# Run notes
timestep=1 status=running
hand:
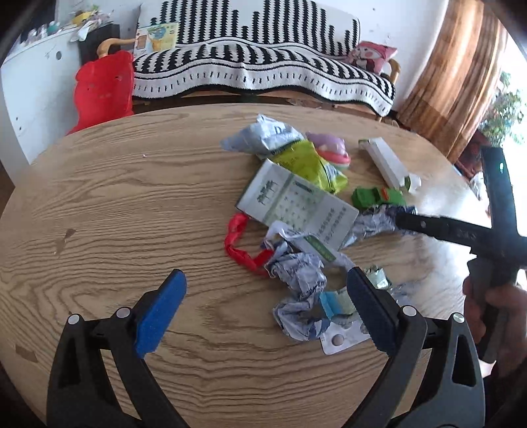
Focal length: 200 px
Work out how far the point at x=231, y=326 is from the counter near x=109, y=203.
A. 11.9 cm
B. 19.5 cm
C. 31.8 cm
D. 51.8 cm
B.
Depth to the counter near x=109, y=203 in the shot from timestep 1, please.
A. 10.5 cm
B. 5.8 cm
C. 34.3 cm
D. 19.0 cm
D.
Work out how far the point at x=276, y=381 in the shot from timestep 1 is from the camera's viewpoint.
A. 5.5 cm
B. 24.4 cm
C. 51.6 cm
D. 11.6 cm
D.
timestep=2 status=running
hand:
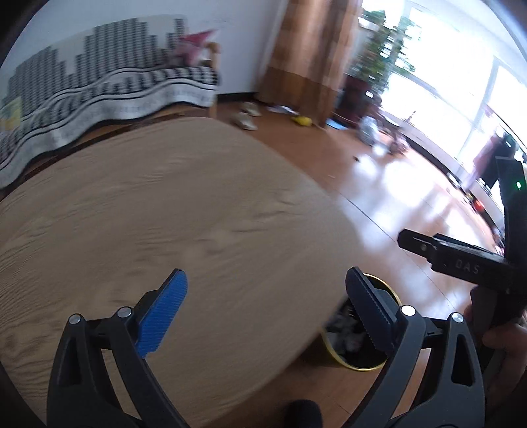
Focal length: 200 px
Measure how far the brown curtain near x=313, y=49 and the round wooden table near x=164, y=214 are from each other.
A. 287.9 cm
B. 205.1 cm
B.
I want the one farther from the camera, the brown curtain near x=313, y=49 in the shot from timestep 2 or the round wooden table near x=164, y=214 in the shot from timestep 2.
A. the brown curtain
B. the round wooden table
A.
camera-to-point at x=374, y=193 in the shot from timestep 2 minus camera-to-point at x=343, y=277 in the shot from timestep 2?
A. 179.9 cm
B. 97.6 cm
B.
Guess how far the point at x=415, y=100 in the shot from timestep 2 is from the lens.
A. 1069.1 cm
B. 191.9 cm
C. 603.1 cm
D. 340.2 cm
B.
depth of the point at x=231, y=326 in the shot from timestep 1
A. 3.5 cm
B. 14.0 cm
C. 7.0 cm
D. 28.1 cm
B.
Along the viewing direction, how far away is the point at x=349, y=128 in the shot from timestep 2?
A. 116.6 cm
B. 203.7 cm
B.
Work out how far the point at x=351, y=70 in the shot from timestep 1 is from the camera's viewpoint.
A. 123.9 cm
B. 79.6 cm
B.
